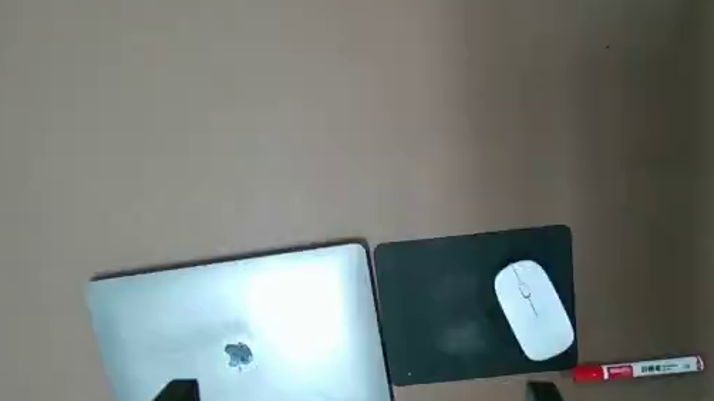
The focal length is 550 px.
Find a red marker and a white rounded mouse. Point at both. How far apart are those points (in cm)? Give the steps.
Red marker: pixel (637, 367), depth ≈ 59.5 cm
White rounded mouse: pixel (534, 306), depth ≈ 56.7 cm
Gap in the image plane ≈ 14.0 cm
Depth gap = 59.5 − 56.7 = 2.8 cm
Total distance = √(gap in the image plane² + depth gap²) = √(14.0² + 2.8²) = 14.3 cm
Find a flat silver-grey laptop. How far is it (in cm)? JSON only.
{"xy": [238, 340], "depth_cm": 59.0}
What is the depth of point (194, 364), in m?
0.596
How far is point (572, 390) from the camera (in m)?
0.610
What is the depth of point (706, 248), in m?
0.580
